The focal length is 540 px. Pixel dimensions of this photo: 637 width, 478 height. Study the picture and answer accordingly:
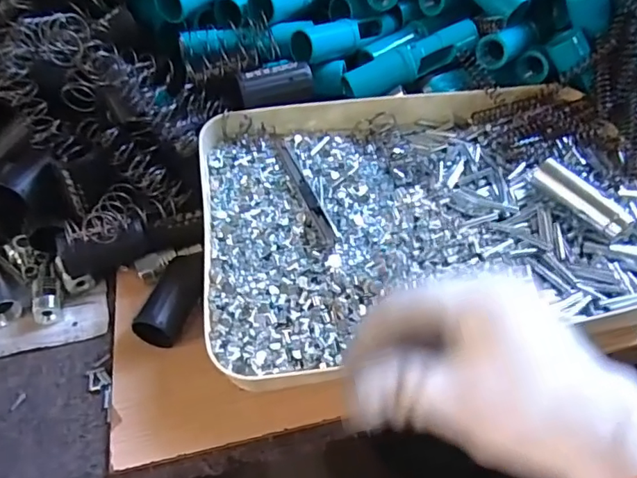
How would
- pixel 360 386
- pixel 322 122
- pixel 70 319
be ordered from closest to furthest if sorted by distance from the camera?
pixel 360 386 < pixel 70 319 < pixel 322 122

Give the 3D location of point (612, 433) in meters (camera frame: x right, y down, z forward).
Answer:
(0.114, 0.075, 0.207)

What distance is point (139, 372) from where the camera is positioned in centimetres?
37.3

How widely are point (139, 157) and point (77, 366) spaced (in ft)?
0.527

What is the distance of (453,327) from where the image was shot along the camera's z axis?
0.743ft

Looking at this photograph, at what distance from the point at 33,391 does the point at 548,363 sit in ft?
1.097

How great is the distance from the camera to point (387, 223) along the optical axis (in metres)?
0.382

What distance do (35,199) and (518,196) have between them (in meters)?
0.359

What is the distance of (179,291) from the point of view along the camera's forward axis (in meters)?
0.375

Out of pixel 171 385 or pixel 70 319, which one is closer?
pixel 171 385

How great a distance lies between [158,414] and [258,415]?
2.64 inches

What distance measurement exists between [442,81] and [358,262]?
203 mm

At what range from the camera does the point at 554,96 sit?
0.461 m

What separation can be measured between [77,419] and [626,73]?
0.485 m

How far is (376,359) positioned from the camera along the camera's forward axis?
0.757ft

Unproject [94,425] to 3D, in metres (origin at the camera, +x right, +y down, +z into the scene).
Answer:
(-0.147, 0.123, 0.353)

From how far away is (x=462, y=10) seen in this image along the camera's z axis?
0.487 meters

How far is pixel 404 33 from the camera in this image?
49.5 cm

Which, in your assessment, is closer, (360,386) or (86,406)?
(360,386)

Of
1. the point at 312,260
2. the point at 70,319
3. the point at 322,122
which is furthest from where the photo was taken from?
the point at 322,122

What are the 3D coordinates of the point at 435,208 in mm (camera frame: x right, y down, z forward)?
(86, -22, 394)

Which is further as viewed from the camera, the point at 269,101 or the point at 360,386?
the point at 269,101

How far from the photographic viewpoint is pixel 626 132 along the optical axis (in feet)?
1.355
